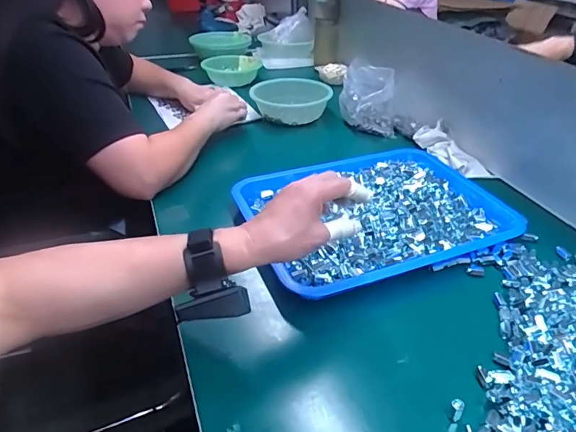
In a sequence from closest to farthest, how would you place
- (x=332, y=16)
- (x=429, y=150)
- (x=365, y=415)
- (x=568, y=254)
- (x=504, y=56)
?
(x=365, y=415) → (x=568, y=254) → (x=504, y=56) → (x=429, y=150) → (x=332, y=16)

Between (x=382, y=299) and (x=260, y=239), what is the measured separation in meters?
0.212

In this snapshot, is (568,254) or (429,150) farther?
(429,150)

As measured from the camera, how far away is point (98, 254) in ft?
1.382

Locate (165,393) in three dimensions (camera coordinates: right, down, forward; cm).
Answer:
(-33.8, 49.6, 123.4)

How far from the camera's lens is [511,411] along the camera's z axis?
1.340ft

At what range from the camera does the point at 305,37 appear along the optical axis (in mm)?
1346

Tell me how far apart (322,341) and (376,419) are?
11.0 centimetres

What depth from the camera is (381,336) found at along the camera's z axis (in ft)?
1.675

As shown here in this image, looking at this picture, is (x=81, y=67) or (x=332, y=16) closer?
(x=81, y=67)

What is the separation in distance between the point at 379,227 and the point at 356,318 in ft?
0.535

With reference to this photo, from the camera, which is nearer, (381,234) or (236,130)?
(381,234)

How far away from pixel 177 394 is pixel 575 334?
41.51 inches

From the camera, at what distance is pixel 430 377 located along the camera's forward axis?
18.12 inches

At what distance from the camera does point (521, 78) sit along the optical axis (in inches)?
28.69

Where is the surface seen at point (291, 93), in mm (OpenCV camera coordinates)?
(11, -298, 1081)

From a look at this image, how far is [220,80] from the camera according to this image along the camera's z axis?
123.0 cm

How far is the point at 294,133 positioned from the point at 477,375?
2.297 feet

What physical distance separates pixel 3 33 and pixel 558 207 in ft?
3.261

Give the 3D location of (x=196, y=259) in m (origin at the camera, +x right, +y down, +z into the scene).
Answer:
(-0.088, 0.043, 0.429)

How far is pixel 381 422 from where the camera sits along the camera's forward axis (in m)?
0.420

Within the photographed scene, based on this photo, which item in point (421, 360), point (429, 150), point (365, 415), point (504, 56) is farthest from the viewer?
point (429, 150)

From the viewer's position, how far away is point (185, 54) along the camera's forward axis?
1.455 metres
